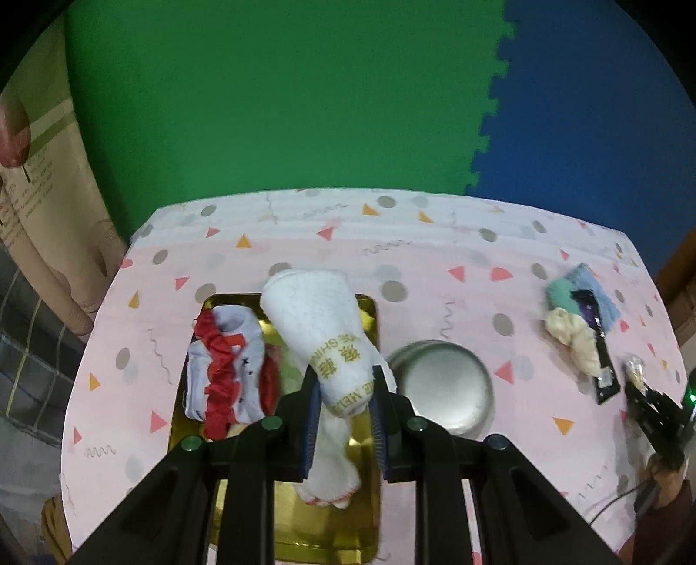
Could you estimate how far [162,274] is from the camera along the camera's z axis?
335 millimetres

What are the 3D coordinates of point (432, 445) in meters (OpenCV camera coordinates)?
(0.027, 0.043, 0.068)

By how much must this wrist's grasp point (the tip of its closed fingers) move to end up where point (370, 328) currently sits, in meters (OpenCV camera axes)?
(0.024, -0.010, 0.102)

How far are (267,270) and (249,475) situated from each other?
11.70 inches

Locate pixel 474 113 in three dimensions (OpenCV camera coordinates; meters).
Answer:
(0.207, -0.295, 0.307)

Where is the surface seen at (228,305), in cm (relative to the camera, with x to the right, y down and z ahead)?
(-10.5, 0.5, 22.7)

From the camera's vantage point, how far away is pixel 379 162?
39.7cm

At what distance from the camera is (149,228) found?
40.1 cm

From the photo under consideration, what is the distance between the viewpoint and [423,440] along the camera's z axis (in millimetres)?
71

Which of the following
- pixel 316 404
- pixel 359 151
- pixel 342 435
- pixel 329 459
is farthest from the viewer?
pixel 359 151

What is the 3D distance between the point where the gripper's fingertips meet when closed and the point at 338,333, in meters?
0.020

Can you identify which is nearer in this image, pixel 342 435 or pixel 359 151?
pixel 342 435

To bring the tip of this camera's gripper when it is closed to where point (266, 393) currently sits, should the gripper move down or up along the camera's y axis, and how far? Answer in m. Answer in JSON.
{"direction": "down", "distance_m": 0.035}

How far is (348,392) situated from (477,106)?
0.441 meters

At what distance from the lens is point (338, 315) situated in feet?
0.433

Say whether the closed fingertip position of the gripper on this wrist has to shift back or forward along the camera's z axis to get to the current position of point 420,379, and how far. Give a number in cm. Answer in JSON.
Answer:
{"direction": "forward", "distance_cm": 7.9}

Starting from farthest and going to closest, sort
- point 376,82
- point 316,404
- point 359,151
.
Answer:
point 359,151, point 376,82, point 316,404

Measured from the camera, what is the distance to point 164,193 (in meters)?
0.434

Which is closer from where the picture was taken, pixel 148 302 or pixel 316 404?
pixel 316 404

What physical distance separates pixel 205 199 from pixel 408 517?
569 millimetres

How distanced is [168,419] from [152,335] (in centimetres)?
11.6

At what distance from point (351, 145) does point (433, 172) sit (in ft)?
0.485

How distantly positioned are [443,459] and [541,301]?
0.342 metres

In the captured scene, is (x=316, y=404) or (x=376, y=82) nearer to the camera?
(x=316, y=404)

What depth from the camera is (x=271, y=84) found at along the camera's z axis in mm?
290

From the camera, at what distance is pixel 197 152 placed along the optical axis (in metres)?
0.375

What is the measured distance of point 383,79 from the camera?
0.283 metres
